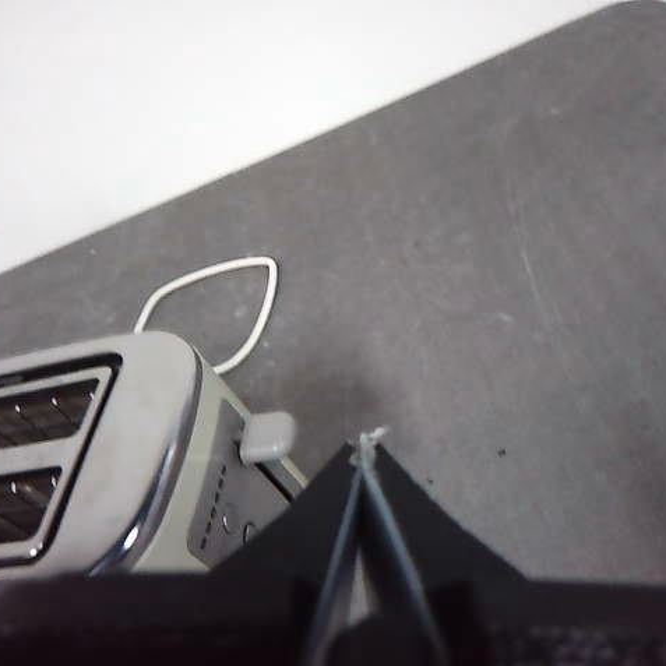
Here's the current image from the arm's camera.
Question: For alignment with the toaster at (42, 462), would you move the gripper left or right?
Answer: left

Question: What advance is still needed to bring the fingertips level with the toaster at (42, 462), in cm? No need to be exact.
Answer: 14 cm

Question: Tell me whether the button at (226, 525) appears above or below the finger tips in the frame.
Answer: below

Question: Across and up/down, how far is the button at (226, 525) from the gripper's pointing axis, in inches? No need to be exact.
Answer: left by 3 in / down by 5 in

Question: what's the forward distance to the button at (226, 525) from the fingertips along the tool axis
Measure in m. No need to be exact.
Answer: 0.14 m

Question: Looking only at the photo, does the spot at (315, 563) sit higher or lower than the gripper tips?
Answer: lower

